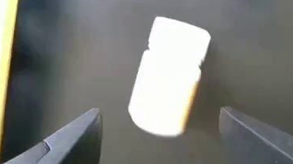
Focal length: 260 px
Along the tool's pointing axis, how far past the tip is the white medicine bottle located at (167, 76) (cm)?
Approx. 3.9 cm.
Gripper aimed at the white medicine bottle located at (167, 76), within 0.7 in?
yes
